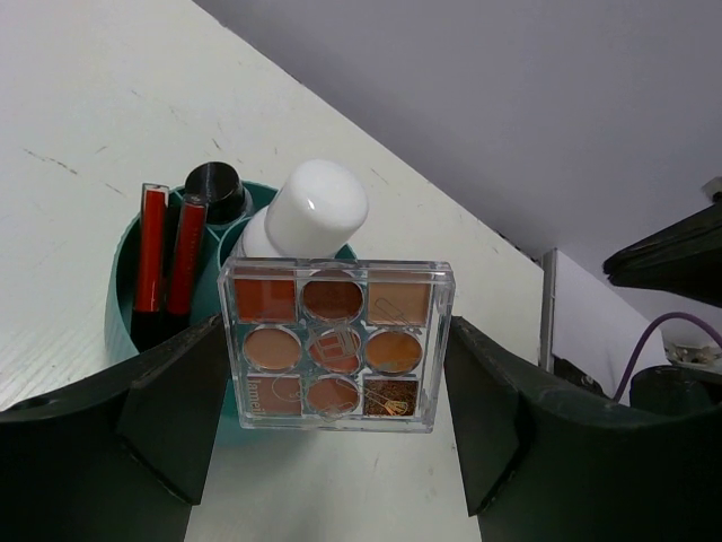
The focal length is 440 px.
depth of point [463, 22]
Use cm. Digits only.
47.1

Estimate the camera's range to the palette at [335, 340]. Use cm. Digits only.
14.1

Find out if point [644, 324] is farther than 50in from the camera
No.

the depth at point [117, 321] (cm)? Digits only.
20.0

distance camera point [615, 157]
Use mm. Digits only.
521

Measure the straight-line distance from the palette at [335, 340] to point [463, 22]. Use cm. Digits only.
45.8

